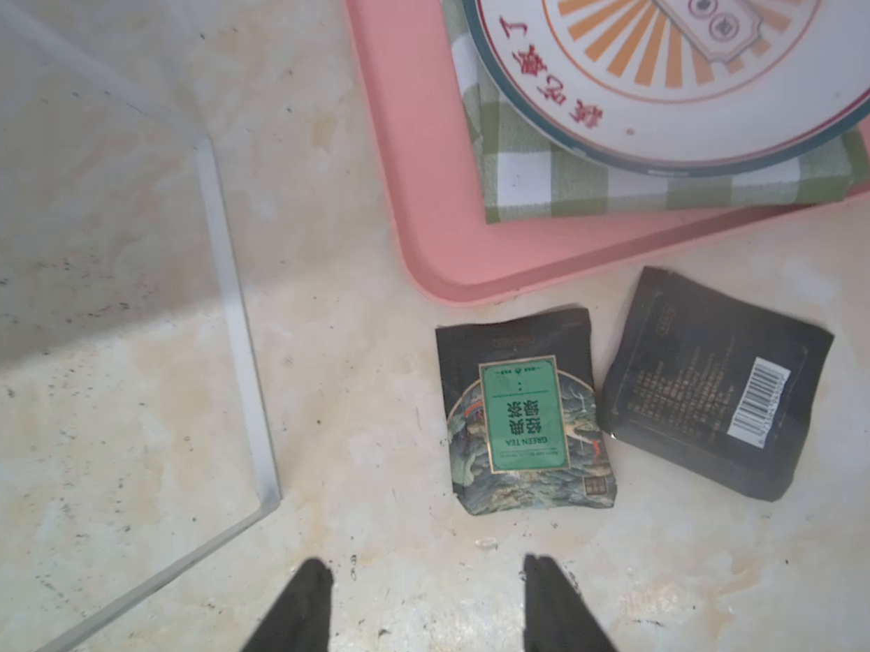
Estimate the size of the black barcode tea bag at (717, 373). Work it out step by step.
Real size ≈ 7.6 cm
Endpoints: (682, 467), (744, 302)
Size in the image = √((744 − 682)² + (467 − 302)²) = 176 px
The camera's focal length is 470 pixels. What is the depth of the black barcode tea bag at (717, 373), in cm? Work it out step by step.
Depth = focal length × real size / size in the image = 470 × 7.6 / 176 = 20.3 cm
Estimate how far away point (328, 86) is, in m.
0.260
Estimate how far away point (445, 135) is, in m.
0.242
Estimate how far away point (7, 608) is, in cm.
27.8
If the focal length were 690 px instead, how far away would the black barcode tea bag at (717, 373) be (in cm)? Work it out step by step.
Depth = focal length × real size / size in the image = 690 × 7.6 / 176 = 29.8 cm
